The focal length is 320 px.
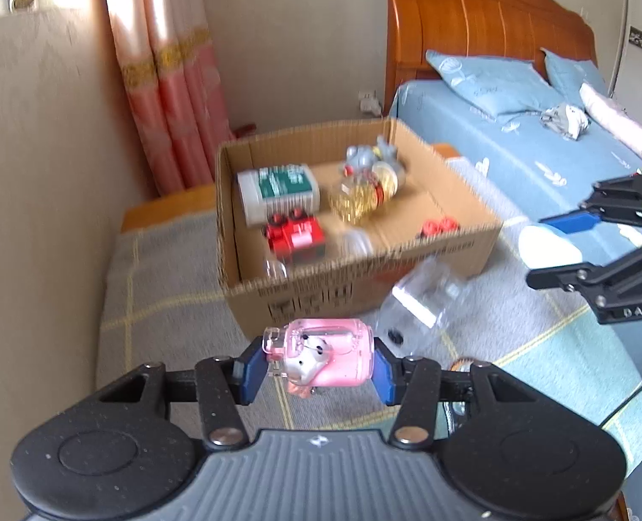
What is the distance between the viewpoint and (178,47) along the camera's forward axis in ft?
1.441

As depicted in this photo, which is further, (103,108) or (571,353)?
(103,108)

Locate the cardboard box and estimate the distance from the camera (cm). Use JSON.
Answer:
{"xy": [365, 276], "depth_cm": 24.7}

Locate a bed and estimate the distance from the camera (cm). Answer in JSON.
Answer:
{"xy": [534, 154], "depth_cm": 72.4}

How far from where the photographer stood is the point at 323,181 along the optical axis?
41.2cm

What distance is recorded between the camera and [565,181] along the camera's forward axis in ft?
2.093

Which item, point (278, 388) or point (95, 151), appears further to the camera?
point (95, 151)

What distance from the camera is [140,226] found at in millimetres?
391

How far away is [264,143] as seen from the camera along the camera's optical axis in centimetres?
39.4

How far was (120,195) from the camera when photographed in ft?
1.499

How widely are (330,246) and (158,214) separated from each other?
25.8cm

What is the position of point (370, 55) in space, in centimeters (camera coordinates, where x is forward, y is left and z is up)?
(116.0, -21.5, 89.9)

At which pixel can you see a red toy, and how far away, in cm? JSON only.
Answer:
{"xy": [294, 236], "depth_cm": 29.5}

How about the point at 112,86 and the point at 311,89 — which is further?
the point at 311,89

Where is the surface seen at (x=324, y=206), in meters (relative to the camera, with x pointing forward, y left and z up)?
(0.371, -0.004, 0.064)

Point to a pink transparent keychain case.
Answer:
[322,357]

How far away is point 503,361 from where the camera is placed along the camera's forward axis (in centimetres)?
24.8

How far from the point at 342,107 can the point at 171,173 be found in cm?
98.0

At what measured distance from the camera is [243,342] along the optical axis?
272 mm

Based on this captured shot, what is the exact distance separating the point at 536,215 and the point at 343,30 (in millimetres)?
1027

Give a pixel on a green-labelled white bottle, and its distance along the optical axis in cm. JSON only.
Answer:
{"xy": [278, 192], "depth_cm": 32.4}

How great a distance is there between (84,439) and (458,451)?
0.079m
